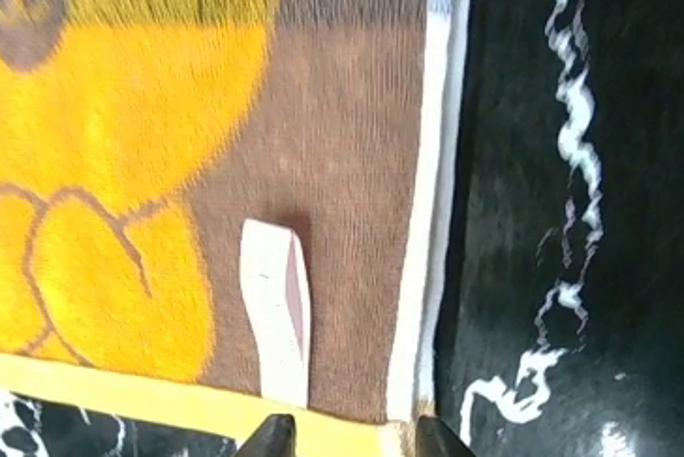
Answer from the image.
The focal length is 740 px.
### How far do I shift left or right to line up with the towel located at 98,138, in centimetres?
Just about 7.3 centimetres left.

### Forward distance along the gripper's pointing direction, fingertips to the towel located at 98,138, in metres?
Around 0.097 metres forward.

